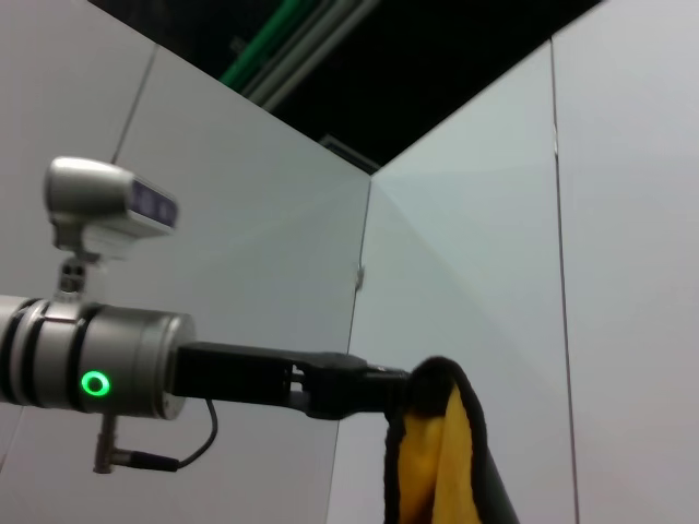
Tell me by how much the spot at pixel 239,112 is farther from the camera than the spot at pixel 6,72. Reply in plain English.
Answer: Approximately 210 millimeters.
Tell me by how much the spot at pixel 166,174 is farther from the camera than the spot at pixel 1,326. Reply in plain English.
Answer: Approximately 519 millimeters.
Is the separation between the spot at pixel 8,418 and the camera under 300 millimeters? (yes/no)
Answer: no
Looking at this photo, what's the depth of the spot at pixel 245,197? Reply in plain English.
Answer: Around 930 millimeters.
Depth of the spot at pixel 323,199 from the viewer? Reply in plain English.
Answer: Maybe 1029 millimeters.
